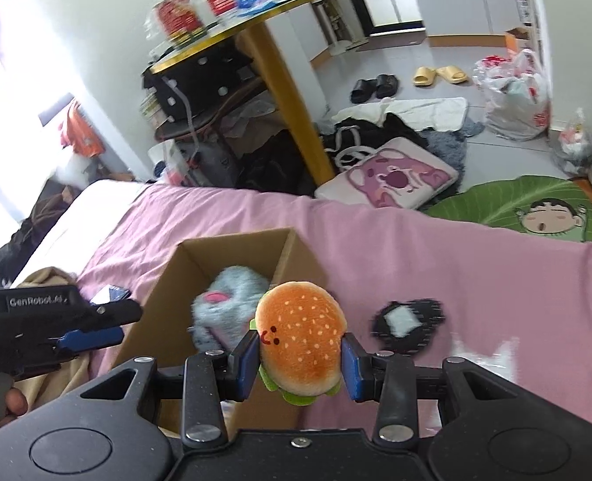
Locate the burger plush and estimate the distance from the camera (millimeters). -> <300, 339>, 125 millimetres
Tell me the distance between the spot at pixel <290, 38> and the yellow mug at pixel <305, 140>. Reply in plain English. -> I don't see a yellow mug.
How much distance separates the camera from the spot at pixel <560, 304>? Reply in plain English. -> It's about 208 millimetres away.
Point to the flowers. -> I'd need a view that shows the flowers, and this one doesn't.
